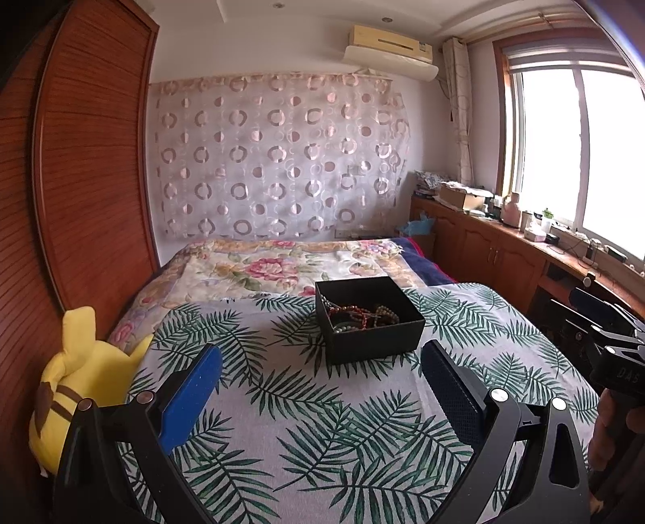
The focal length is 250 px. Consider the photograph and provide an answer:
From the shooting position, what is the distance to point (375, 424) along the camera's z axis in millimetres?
228

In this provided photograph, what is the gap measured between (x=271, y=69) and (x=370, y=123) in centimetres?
100.2

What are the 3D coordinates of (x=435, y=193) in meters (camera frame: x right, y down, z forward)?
(0.999, -0.714, 1.939)

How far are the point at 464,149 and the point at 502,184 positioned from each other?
47.5cm

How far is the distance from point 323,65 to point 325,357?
2.286 m

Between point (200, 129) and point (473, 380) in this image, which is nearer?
point (473, 380)

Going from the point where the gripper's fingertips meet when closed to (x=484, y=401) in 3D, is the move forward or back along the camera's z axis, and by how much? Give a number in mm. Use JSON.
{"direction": "back", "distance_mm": 70}

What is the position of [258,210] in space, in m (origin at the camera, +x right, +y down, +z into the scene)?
(-0.551, -0.556, 2.052)

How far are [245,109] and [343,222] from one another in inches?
53.09

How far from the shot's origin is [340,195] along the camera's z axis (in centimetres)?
212.7

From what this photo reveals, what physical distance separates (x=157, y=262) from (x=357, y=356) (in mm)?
1322

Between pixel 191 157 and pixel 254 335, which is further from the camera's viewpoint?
pixel 191 157

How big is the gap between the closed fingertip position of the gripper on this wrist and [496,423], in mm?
97

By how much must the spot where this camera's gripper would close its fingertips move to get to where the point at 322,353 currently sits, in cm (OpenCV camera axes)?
(0.0, 7.4, 19.9)

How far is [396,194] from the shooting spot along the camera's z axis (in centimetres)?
218.5

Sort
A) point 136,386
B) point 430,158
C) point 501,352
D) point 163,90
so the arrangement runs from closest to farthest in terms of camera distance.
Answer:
point 136,386
point 501,352
point 163,90
point 430,158

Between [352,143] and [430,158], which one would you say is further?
[430,158]

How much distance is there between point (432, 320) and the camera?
394mm

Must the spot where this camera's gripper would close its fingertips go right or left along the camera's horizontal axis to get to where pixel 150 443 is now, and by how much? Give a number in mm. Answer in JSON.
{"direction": "left", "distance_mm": 46}

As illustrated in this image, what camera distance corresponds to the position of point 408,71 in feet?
5.218

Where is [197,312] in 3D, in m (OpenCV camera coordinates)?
(-0.222, 0.067, 0.399)

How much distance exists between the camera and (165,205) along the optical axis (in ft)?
6.038

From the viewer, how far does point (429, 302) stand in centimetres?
44.5

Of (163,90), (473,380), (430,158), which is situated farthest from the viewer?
(430,158)

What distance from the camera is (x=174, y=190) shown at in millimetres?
1805

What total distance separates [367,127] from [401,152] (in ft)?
1.303

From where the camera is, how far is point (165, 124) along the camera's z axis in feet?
4.989
